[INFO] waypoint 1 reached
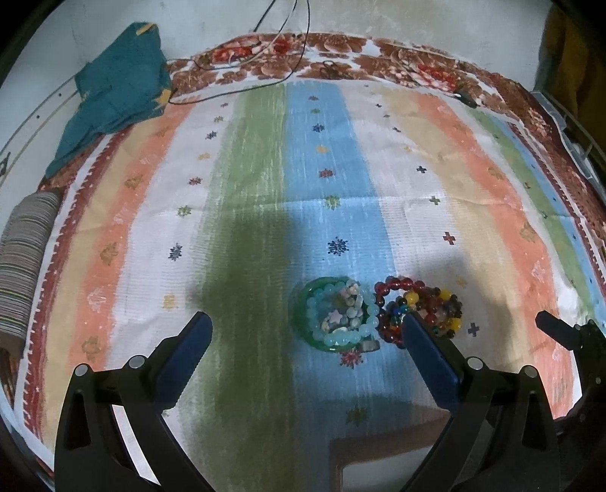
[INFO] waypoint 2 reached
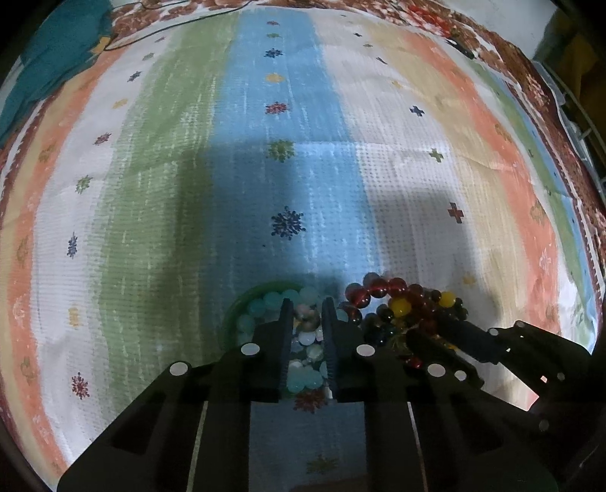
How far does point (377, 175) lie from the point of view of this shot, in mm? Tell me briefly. 171 mm, roughly.
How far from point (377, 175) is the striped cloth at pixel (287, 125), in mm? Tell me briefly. roughly 85 mm
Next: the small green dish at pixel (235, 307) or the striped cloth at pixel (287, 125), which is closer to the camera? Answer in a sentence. It looks like the small green dish is nearer.
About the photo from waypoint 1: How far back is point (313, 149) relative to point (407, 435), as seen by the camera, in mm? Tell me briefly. 178 mm more distance.
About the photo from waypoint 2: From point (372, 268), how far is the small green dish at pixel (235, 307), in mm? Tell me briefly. Best guess: 92 mm.
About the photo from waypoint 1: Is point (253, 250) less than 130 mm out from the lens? no
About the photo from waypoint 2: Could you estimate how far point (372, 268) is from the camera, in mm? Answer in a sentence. It's roughly 151 mm from the lens.
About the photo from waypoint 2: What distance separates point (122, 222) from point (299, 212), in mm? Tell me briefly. 136 mm or so.
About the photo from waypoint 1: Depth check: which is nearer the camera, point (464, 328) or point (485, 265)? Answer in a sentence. Point (464, 328) sits closer.
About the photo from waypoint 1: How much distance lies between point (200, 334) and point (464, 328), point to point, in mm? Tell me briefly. Straight line: 249 mm.
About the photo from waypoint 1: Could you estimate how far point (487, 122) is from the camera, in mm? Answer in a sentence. Its depth is about 437 mm.
